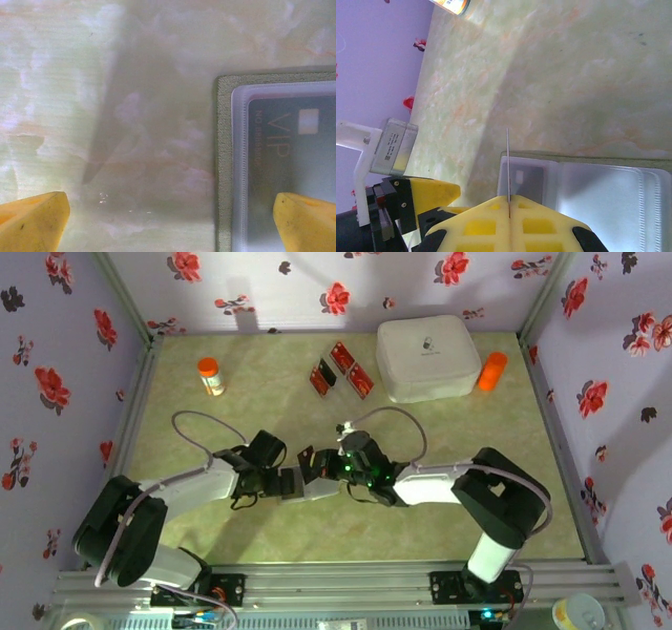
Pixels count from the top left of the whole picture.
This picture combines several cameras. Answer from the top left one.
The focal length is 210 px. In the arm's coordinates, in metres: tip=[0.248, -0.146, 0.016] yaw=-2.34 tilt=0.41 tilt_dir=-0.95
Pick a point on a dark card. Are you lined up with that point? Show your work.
Dark card: pixel (286, 141)
Where the gripper would land: (169, 186)
Offset right in the picture ≈ 0.051 m
Offset up in the picture ≈ 0.023 m
Picture right, in the arm's axes = (cos(yaw), sin(yaw)) = (cos(-2.34), sin(-2.34)) = (-0.696, -0.718)
Picture up, in the arm's axes = (-sin(yaw), cos(yaw)) = (0.718, -0.696)
Move = offset right × picture right + offset up × picture up = 0.051 × (-0.696, -0.718) + 0.023 × (0.718, -0.696) = (-0.019, -0.053) m
New position = tip + move = (0.248, -0.146) + (-0.019, -0.053) = (0.229, -0.199) m
Length of the move = √((-0.019)² + (-0.053)²) = 0.056 m
Lined up (within 0.02 m)? 0.056 ≥ 0.02, so no
